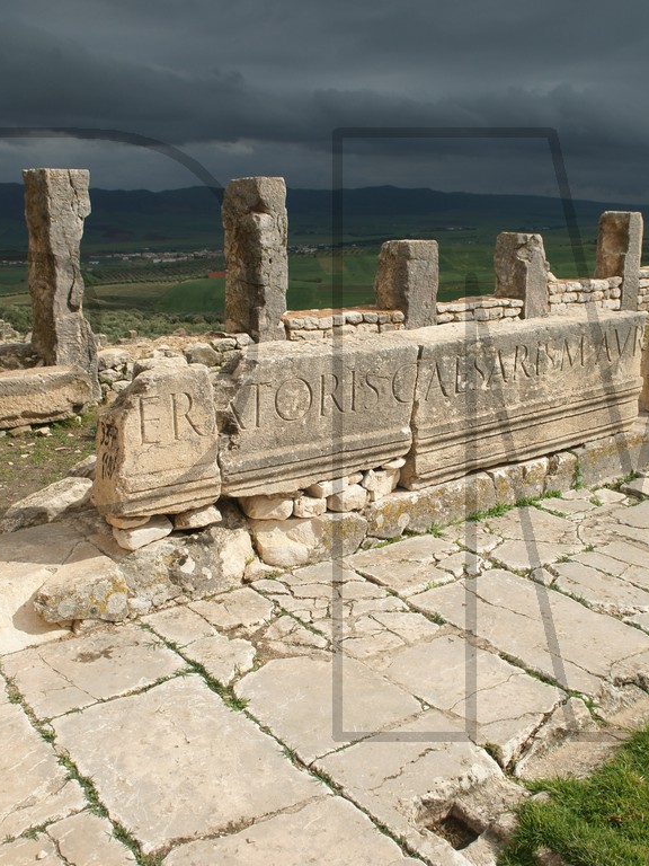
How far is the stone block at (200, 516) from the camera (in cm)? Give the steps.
Opposite edges: (173, 526), (221, 512)
Real span ≈ 21.2 cm
Span in pixels = √((221 − 173)² + (526 − 512)²) = 50 px
Focal length ≈ 870 px
Depth = focal length × real span / span in pixels = 870 × 21.2 / 50 = 368.9 cm
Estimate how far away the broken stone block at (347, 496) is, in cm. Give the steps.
Opposite edges: (326, 503), (368, 495)
Real span ≈ 21.8 cm
Span in pixels = √((368 − 326)² + (503 − 495)²) = 43 px
Depth = focal length × real span / span in pixels = 870 × 21.8 / 43 = 441.1 cm
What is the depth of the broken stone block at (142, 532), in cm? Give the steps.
Opposite edges: (115, 541), (172, 526)
Real span ≈ 24.4 cm
Span in pixels = √((172 − 115)² + (541 − 526)²) = 59 px
Depth = focal length × real span / span in pixels = 870 × 24.4 / 59 = 359.8 cm
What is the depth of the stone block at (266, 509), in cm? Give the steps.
Opposite edges: (240, 507), (293, 505)
Real span ≈ 24.2 cm
Span in pixels = √((293 − 240)² + (507 − 505)²) = 53 px
Depth = focal length × real span / span in pixels = 870 × 24.2 / 53 = 397.2 cm
